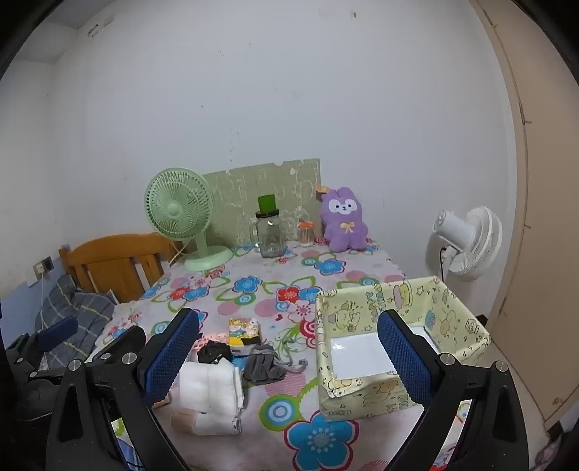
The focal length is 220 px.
- Keeping the camera still, which direction would the yellow cartoon-print box located at (425, 303) have to move to be centred left-to-right in the image? Answer left or right.
= left
- is the purple plush bunny located at (340, 211) too wide for a gripper opening of 200 millimetres?
= no
- is the purple plush bunny located at (340, 211) closer to the camera than the yellow cartoon-print box located at (425, 303) or farther? one word please
= farther
- To put the green desk fan located at (177, 196) at the yellow cartoon-print box located at (425, 303), which way in the frame must it move? Answer with up or down.
= down
- Toward which side of the frame must the green desk fan located at (177, 196) be moved to get to the purple plush bunny located at (340, 211)? Say left or right.
= right
- In comparison to the yellow cartoon-print box located at (425, 303), how is the green desk fan located at (177, 196) placed relative to the camera: farther or closer?
= farther
